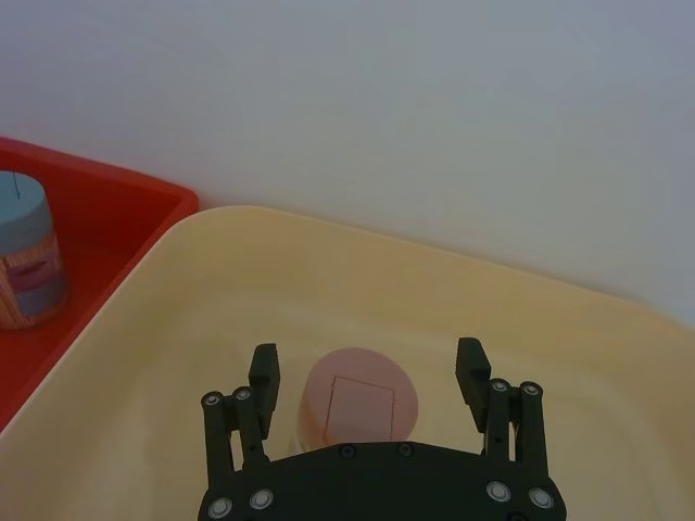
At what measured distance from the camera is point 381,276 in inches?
11.01

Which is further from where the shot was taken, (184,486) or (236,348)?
(236,348)

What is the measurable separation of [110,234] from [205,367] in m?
0.12

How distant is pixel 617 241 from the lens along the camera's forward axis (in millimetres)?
257

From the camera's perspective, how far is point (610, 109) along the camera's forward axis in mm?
206

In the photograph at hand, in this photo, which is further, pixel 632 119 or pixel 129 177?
pixel 129 177

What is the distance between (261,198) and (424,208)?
10.7 centimetres

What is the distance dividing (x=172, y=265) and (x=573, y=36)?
23.0cm

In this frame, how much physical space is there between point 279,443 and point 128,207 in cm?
17.9

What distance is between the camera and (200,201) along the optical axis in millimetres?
295

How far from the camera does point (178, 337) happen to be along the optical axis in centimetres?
25.8

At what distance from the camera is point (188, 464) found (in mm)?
215

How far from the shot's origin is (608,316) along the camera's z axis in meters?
0.27

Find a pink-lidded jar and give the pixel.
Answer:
(358,405)

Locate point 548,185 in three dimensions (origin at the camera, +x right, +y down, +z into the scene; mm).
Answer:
(112, -42, 239)

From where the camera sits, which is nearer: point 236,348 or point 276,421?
point 276,421

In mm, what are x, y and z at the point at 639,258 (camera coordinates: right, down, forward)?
(181, -1, 263)

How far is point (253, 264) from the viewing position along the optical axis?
0.28 m
